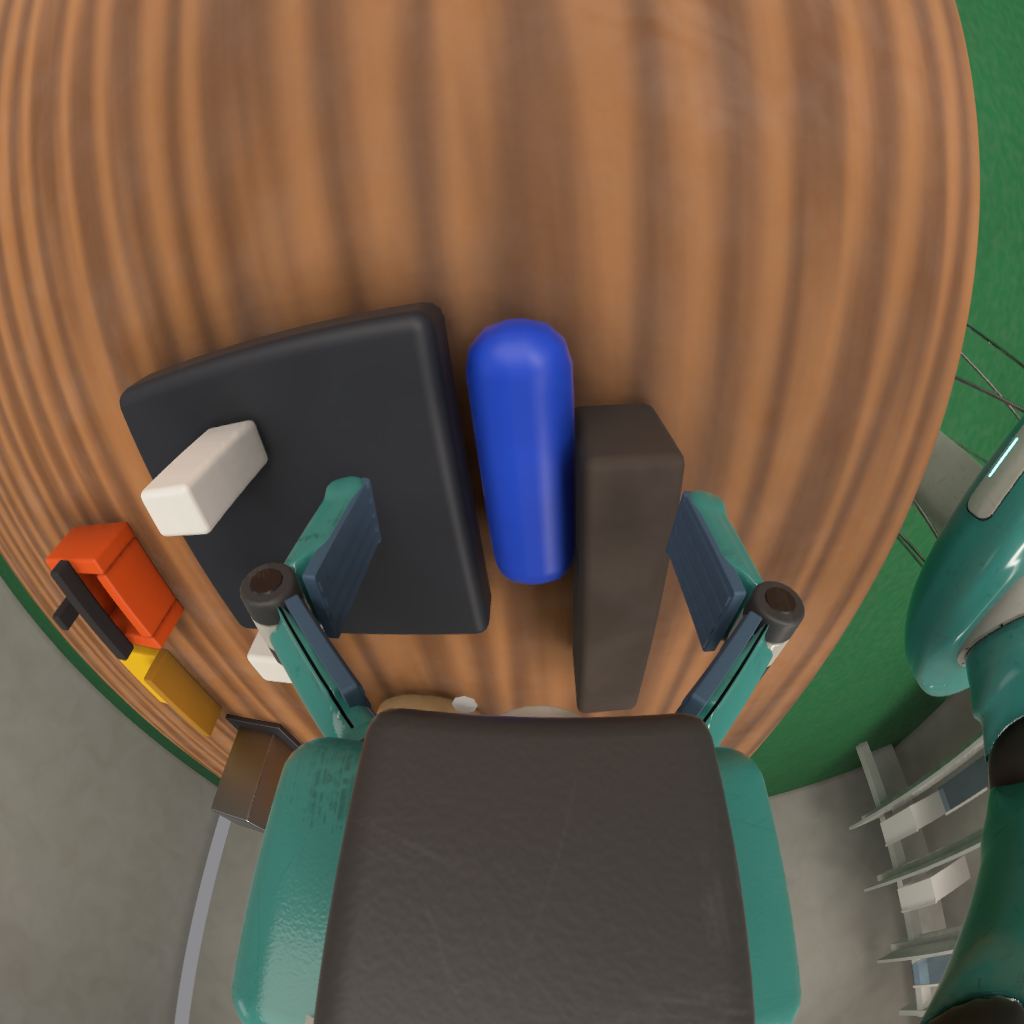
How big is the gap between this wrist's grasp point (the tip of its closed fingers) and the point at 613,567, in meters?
0.066

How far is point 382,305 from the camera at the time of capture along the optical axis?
17.1cm

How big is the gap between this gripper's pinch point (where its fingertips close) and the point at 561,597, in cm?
15.2

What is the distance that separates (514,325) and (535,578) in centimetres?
11.6

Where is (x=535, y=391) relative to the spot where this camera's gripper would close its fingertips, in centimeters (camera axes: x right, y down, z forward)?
(0.4, -4.4, 1.6)

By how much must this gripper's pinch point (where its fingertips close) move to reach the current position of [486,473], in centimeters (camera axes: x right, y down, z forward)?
(-1.5, -1.7, 4.5)

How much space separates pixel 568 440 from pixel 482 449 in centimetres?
3.5

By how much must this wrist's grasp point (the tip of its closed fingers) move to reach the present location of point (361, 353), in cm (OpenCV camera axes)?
(-6.1, -6.0, 1.4)

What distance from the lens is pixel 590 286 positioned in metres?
0.165

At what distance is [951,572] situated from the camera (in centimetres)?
28.3

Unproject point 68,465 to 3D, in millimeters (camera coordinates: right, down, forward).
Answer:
(-351, -37, 218)

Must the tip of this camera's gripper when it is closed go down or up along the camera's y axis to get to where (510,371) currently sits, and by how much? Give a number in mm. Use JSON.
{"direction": "up", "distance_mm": 50}

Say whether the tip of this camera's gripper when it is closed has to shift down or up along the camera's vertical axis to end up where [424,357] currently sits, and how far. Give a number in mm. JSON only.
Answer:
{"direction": "up", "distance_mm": 57}

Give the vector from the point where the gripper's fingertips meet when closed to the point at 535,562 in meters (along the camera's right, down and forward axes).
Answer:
(0.006, 0.022, 0.064)

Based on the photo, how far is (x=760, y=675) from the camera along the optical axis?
8.5cm

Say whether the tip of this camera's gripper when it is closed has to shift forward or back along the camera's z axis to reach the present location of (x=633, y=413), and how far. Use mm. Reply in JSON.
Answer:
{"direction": "forward", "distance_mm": 48}

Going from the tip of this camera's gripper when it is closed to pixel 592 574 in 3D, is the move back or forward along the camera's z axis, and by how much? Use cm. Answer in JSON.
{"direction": "forward", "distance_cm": 5.0}

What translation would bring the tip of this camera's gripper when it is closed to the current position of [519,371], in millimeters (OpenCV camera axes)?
(-2, -50, 12)

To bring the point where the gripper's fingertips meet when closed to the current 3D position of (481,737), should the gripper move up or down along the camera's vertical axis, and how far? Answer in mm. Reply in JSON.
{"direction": "down", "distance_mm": 18}

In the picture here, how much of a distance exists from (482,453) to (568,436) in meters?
0.035
